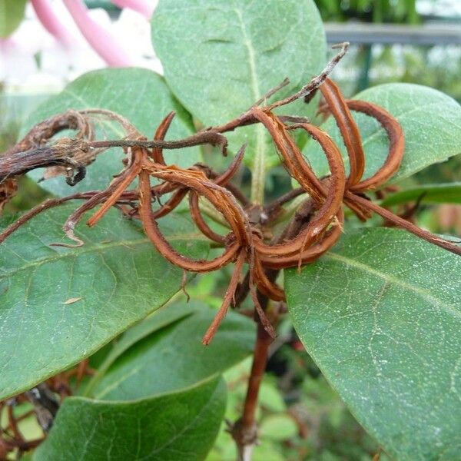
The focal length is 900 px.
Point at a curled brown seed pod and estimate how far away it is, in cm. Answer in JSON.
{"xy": [346, 130], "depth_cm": 19.9}
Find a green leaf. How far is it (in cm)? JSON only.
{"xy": [121, 101], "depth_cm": 26.0}
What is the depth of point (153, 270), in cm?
20.7
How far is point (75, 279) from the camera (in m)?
0.201
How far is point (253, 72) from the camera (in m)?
0.246
